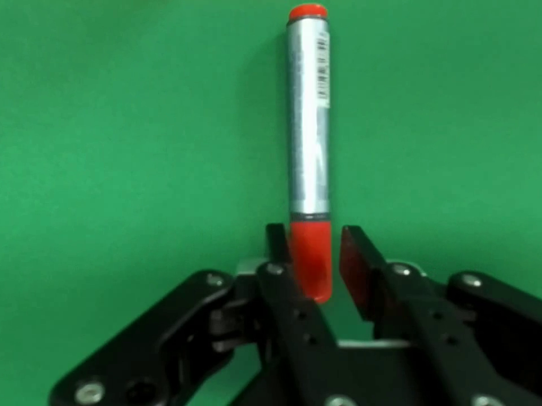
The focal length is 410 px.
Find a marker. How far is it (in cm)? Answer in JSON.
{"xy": [308, 34], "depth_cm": 17.3}
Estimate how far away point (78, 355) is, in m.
0.191
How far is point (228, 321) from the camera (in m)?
0.118
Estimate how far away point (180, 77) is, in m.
0.189
